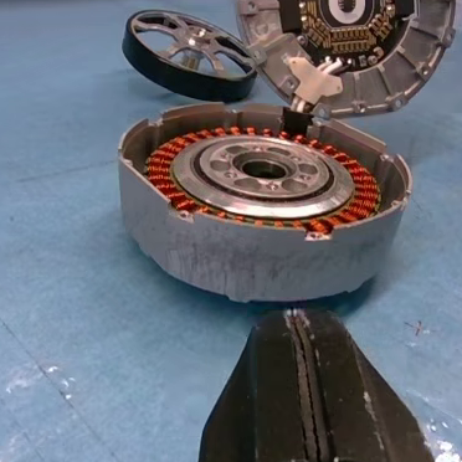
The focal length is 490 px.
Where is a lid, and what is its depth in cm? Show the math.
Position in the image: (348, 36)
Edge pixels: (242, 38), (452, 38)
Span in pixels = 452 - 242 = 210 px
Physical span ≈ 8.4 cm
Depth = focal length · physical span / span in pixels = 490 · 8.4 / 210 = 19.6 cm
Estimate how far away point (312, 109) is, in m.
0.198
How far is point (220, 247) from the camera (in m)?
0.129
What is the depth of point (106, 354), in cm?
12.8
